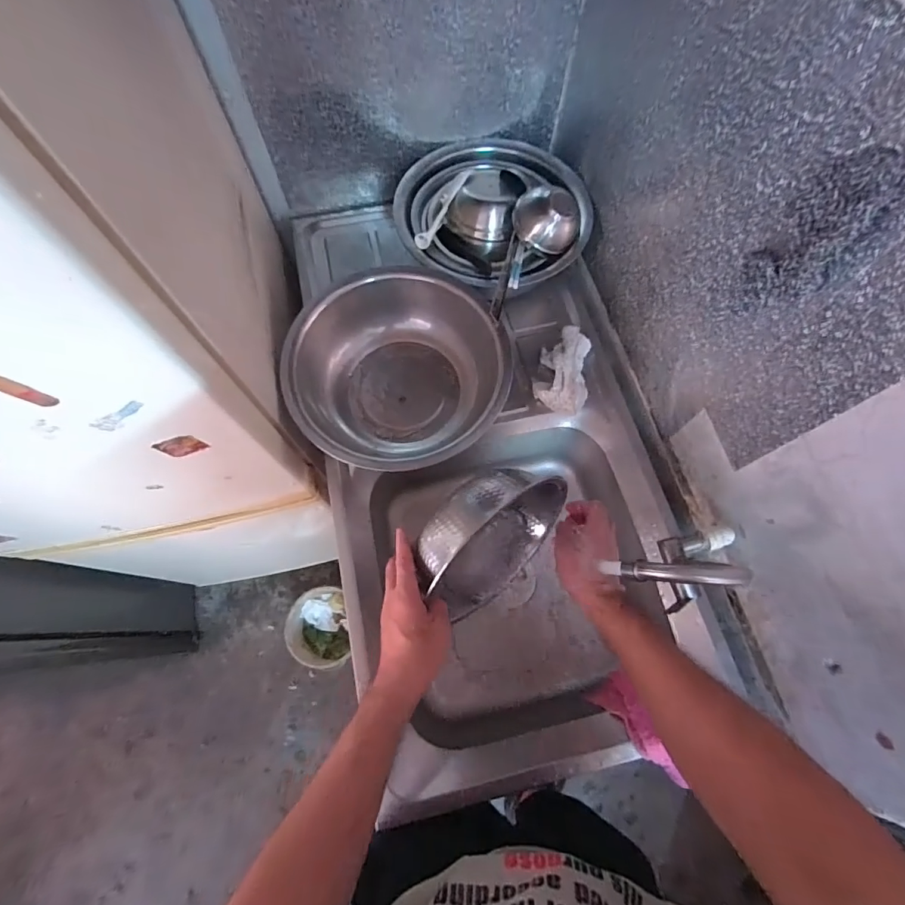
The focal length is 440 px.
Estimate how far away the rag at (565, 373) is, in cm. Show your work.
Edges: (565, 325), (559, 414)
True size ≈ 14.9 cm
Size in pixels = √((565 - 559)² + (414 - 325)²) = 89 px
Depth = focal length · true size / size in pixels = 440 · 14.9 / 89 = 73.7 cm
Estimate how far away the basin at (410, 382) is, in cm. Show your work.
Edges: (279, 369), (513, 369)
True size ≈ 36.0 cm
Size in pixels = 513 - 279 = 234 px
Depth = focal length · true size / size in pixels = 440 · 36.0 / 234 = 67.7 cm
